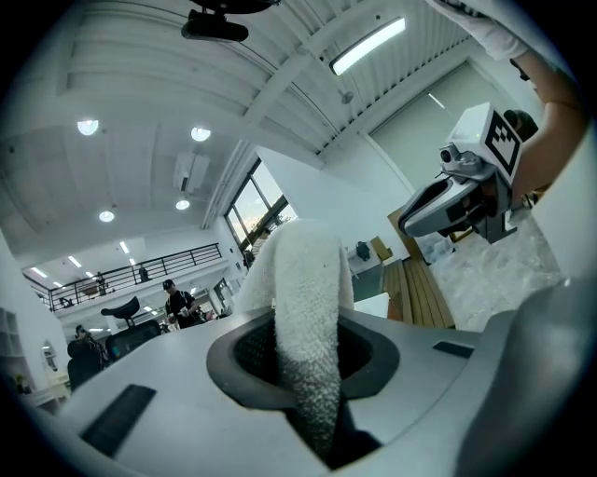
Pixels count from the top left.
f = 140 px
Between the spot at x=295, y=227 and the spot at x=204, y=302, the lens is nearest to the spot at x=295, y=227.
The range from the camera to the spot at x=207, y=287 is 22.1 feet.
The 3D distance between the spot at x=207, y=287 and the spot at x=219, y=169 comes to 19.9 feet.
Comparing how far the spot at x=288, y=140 and the spot at x=306, y=137 are from the camera, the farther is the spot at x=306, y=137.
